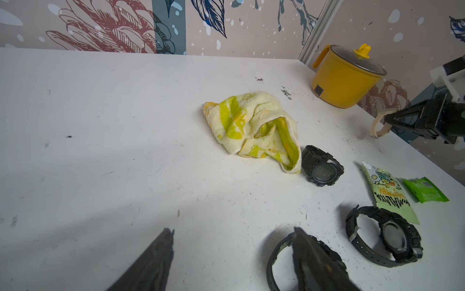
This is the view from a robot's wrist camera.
Q: Left or right: which lateral move takes the gripper away from the black watch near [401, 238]?
A: left
Q: To bring the yellow towel near [251, 124] to the black watch, is the motion to the right or to the left in the image?
A: right
Q: Relative to the photo, should the black watch be pushed down or up so it arrives at the yellow towel near [251, 124]?
A: up
Q: Is the gripper's fingertip position past the yellow towel near [251, 124] after moving 0.3 m forward? True or false?
A: true
